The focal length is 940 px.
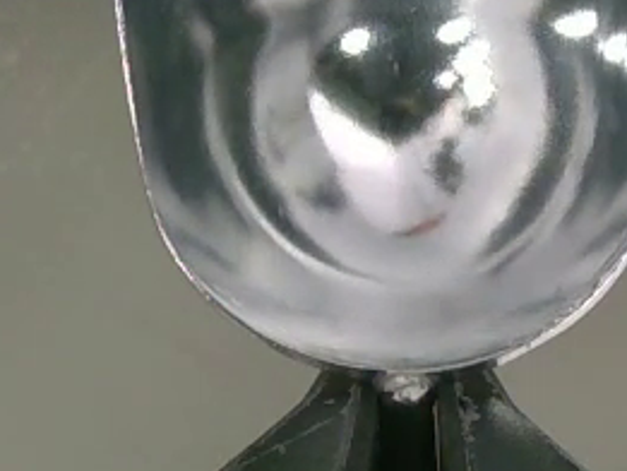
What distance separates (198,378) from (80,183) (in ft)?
0.23

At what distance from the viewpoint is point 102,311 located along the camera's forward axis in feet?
0.77

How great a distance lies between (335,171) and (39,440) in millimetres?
173

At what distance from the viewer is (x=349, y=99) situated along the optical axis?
0.356ft

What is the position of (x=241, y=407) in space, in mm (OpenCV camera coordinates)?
(-19, 48, 267)

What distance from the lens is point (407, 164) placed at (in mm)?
109

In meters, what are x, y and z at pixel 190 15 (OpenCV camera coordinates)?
(-0.014, -0.026, 0.112)

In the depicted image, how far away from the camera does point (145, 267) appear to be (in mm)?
230

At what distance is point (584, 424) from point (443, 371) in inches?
8.80

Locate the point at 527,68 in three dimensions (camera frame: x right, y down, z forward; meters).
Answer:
(0.025, -0.020, 0.109)

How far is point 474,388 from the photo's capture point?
113mm

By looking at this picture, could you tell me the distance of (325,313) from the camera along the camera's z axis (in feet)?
0.37

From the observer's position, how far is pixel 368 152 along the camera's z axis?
0.11m

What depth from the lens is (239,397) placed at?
0.869 feet

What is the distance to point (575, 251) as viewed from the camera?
0.11 meters
